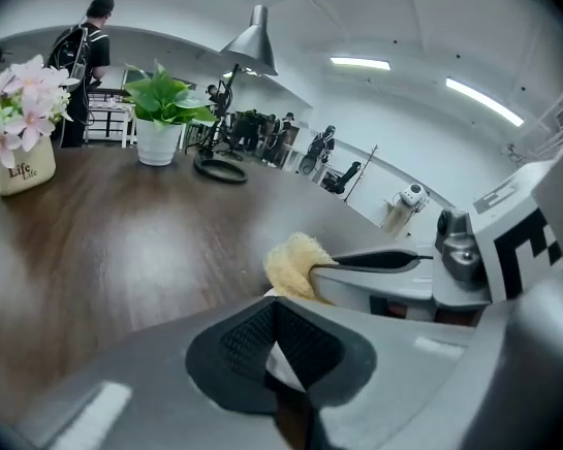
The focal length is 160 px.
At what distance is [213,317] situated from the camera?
0.225 feet

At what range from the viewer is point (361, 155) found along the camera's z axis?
3.367m

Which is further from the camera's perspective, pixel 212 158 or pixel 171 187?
pixel 212 158

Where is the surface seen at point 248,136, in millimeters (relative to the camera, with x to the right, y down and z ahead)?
(-692, -1894, 3023)

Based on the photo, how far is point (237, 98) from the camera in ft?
11.349

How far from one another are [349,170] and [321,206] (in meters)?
3.197

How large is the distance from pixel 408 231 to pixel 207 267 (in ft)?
12.755

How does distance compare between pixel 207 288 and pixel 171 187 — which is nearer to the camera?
pixel 207 288

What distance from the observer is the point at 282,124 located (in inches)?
147.68

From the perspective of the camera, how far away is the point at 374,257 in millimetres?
128

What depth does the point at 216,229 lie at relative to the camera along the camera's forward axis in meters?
0.199

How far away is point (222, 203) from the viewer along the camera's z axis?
10.22 inches

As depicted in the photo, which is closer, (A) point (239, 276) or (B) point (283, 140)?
(A) point (239, 276)

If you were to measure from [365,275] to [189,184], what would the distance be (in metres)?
0.307

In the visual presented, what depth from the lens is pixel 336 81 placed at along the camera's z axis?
3.279 meters

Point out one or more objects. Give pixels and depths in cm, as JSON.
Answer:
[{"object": "scrubber", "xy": [293, 264], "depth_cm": 14.2}]

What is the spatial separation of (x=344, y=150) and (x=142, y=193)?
4285 millimetres

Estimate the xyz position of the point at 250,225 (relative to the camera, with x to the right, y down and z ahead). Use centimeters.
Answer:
(-4.8, 0.1, 24.1)
